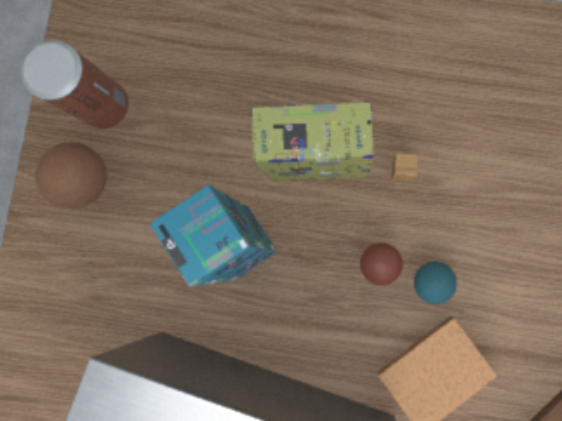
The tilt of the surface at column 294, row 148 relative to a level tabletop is 1 degree.
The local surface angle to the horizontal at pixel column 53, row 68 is 0 degrees.
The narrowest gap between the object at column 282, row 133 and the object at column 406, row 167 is 1 in.
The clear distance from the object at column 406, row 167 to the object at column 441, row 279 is 3 in.
